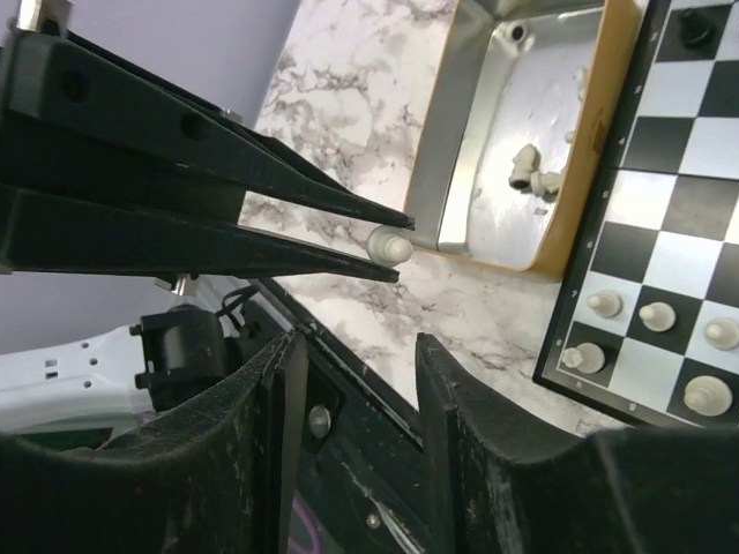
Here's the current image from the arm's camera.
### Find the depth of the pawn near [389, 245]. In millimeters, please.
Approximately 173 millimeters.

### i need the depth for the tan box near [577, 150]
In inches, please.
Approximately 11.3 inches.

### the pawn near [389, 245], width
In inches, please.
Approximately 0.6 inches.

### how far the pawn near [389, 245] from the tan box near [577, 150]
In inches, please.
Approximately 6.8 inches.

